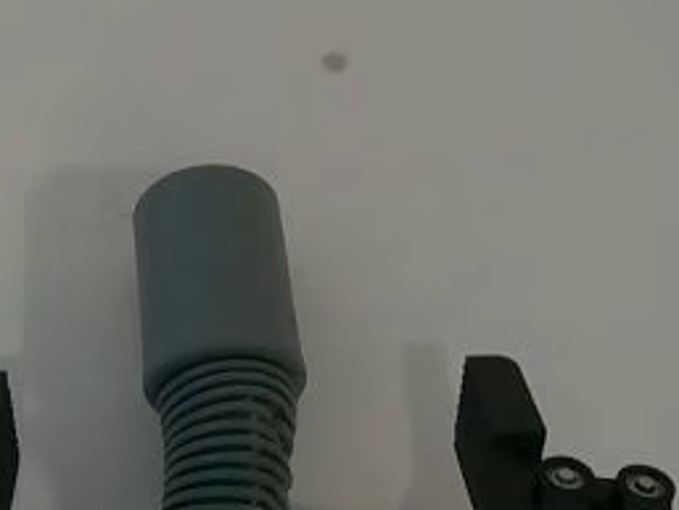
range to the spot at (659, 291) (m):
0.209
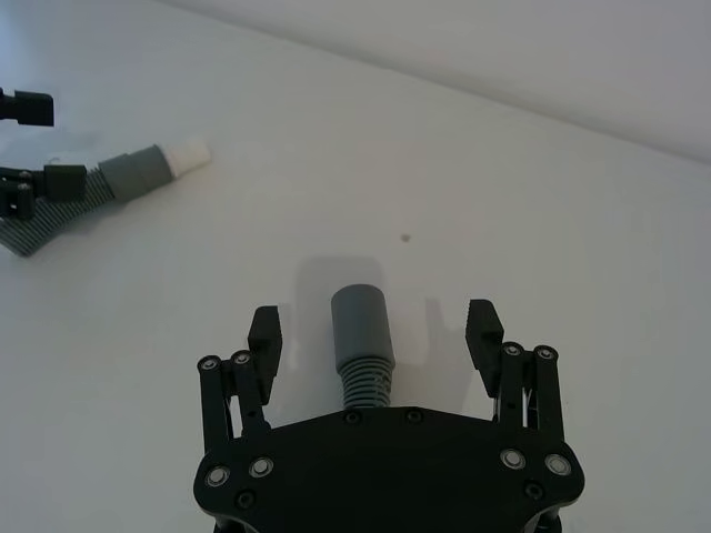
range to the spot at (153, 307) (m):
0.229
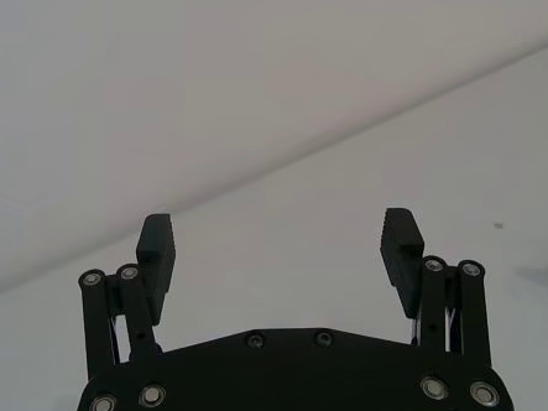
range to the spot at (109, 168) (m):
0.380
